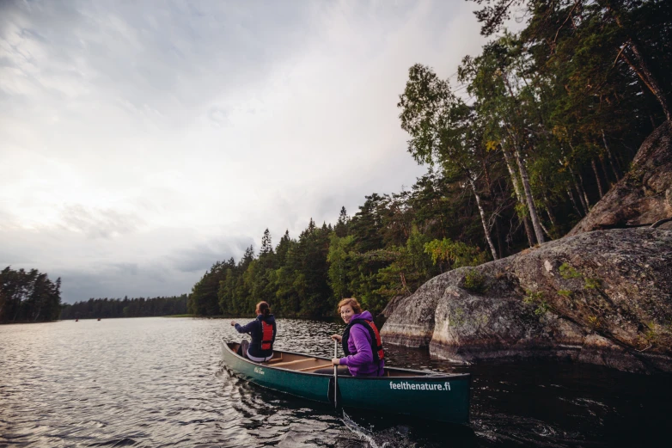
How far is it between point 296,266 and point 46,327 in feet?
165

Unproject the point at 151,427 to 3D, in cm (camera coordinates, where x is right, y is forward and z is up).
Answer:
(-438, 648, -485)

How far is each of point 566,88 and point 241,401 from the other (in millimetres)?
22470

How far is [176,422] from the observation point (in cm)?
667

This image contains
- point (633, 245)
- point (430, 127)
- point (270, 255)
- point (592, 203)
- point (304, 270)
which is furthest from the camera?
point (270, 255)

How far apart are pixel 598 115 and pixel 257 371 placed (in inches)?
782

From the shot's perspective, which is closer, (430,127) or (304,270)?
(430,127)

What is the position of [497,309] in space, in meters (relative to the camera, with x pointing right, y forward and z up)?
(6.92, 11.65, -3.64)

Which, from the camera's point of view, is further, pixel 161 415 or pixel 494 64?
pixel 494 64

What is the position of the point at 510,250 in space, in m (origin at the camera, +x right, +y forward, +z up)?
(16.65, 26.12, -2.57)

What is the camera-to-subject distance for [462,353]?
11.2 meters

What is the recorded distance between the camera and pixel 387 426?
232 inches

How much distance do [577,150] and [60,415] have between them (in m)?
26.0

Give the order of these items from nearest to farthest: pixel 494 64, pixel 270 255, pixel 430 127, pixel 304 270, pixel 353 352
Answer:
pixel 353 352 < pixel 494 64 < pixel 430 127 < pixel 304 270 < pixel 270 255

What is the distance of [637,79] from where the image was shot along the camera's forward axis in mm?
16632

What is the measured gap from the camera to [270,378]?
344 inches

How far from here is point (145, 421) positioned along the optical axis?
6835 mm

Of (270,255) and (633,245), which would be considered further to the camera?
(270,255)

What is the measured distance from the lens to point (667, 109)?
11.9m

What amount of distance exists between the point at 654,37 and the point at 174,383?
87.5 feet

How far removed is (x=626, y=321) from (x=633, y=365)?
1239 mm

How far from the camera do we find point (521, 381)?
26.5 feet

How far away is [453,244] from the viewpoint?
67.4 ft
